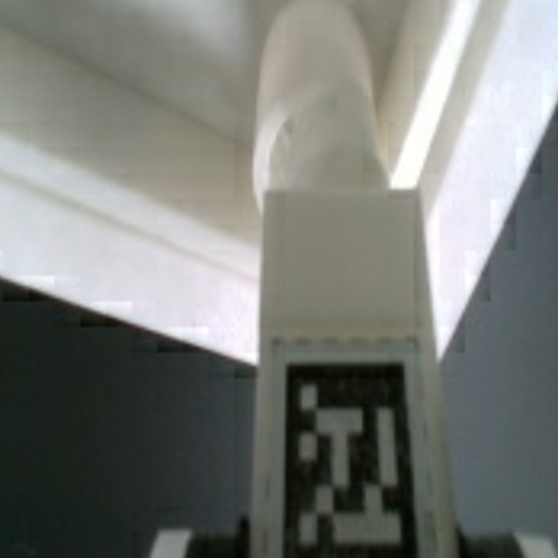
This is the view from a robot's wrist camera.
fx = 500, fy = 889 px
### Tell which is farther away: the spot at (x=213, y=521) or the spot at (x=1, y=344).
the spot at (x=213, y=521)

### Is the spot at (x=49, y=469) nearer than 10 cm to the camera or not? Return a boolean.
false

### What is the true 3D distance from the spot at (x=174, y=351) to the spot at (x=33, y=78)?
approx. 8.0 cm

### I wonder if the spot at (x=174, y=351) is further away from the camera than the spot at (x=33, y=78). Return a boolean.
true

